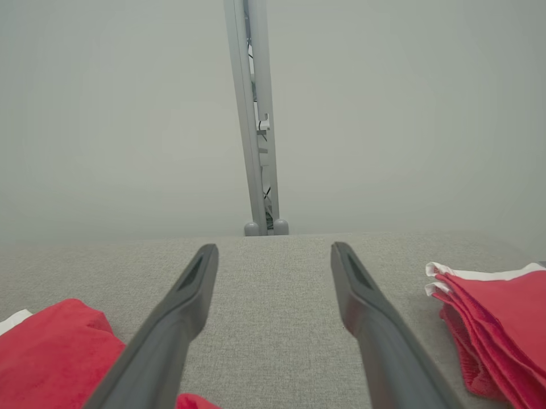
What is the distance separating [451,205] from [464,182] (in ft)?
0.20

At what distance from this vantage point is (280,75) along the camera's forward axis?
598 millimetres

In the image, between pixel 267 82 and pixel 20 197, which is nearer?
pixel 267 82

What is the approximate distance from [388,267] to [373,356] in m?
0.30

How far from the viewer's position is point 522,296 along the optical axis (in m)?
0.23

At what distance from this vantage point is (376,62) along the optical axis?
1.899 ft

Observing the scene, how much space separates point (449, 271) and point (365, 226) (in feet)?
1.64

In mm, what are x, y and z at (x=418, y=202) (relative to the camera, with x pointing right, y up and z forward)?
(361, 5, 701)

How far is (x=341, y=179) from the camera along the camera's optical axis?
68.4 centimetres

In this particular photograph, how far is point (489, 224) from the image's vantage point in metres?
0.72

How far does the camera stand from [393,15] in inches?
21.47

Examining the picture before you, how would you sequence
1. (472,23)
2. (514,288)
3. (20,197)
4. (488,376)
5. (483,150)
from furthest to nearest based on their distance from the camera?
1. (20,197)
2. (483,150)
3. (472,23)
4. (514,288)
5. (488,376)

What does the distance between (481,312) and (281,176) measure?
0.53 metres

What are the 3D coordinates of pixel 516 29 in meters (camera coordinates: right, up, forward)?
(0.466, 0.336, 0.543)

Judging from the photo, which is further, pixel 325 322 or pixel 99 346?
pixel 325 322

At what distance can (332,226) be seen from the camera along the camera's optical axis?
73.9 cm

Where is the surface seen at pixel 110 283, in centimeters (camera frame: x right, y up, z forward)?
(-20.1, -9.7, 33.5)

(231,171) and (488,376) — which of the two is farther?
(231,171)

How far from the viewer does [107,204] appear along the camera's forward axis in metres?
0.72

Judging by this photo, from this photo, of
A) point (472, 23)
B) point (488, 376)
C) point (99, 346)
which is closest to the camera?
point (488, 376)

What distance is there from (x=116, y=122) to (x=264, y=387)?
0.64m

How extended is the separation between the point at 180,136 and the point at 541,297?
2.141 ft

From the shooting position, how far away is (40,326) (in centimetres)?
23.4
